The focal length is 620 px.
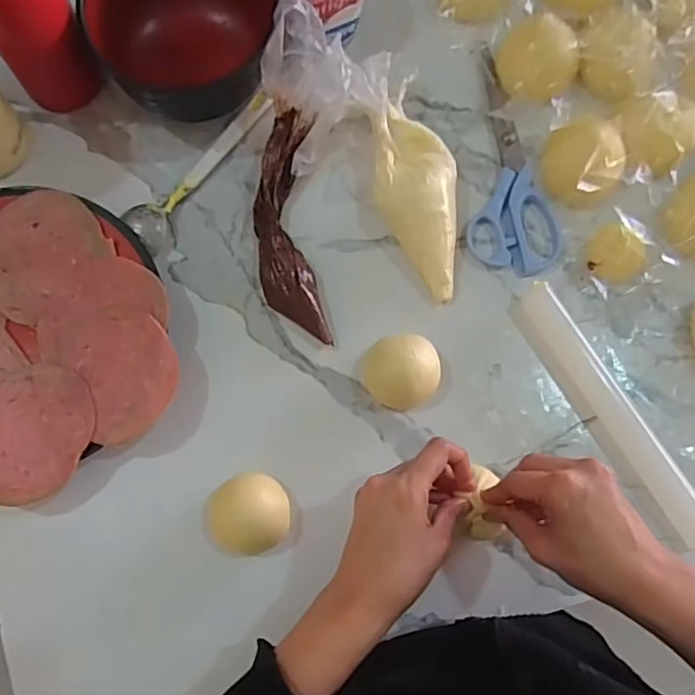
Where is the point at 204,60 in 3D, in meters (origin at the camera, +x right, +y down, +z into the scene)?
(-0.115, -0.226, 0.525)

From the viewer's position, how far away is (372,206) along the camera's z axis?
1.708ft

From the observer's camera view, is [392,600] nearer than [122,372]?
Yes

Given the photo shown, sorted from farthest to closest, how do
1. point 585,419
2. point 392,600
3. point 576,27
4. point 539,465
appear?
point 576,27 → point 585,419 → point 539,465 → point 392,600

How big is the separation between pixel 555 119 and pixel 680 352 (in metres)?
0.20

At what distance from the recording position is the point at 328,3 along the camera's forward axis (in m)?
0.50

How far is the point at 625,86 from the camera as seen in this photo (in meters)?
0.50

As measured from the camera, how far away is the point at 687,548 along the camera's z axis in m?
0.45

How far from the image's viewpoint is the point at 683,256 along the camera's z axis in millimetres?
496

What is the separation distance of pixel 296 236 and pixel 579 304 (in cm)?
23.2

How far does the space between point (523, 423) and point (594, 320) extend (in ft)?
0.34

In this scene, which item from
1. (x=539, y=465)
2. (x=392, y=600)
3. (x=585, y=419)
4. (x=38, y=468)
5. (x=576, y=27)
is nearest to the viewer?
(x=392, y=600)

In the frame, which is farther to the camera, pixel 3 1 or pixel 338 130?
pixel 338 130

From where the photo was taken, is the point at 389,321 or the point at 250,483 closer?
the point at 250,483

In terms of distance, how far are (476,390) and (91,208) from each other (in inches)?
12.69

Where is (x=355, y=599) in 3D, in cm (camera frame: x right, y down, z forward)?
(0.5, 15.0, 35.2)

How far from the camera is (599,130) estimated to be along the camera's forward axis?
49.0 centimetres

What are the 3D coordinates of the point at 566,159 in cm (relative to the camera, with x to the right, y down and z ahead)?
(16.7, -14.0, 50.1)

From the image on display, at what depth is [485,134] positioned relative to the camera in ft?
1.75

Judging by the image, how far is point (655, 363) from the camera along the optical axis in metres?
0.49

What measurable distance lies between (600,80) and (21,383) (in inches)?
19.83

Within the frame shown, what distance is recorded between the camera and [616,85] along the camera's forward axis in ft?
1.66

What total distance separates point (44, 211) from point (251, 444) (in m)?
0.24
